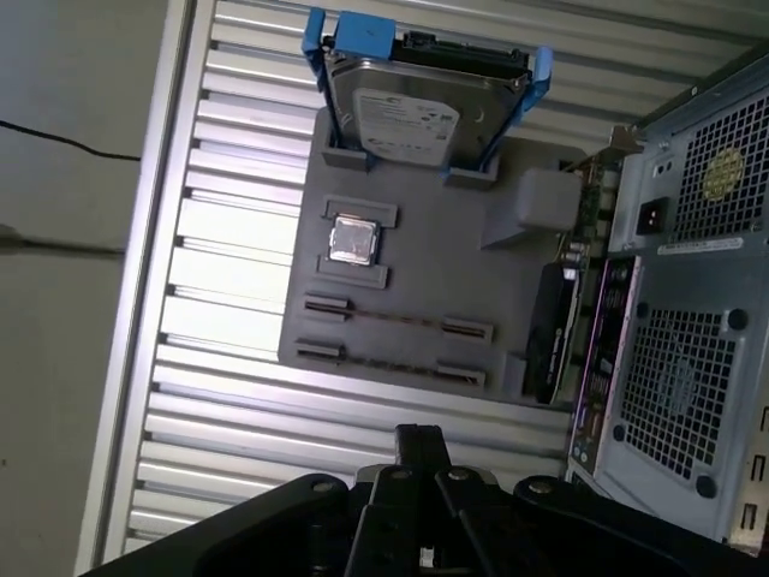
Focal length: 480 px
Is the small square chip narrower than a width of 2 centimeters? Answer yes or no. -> No.
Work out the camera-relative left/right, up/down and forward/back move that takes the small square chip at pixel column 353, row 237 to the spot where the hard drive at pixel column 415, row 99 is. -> Right by 4.0 centimeters, then up by 6.1 centimeters, then back by 10.8 centimeters.
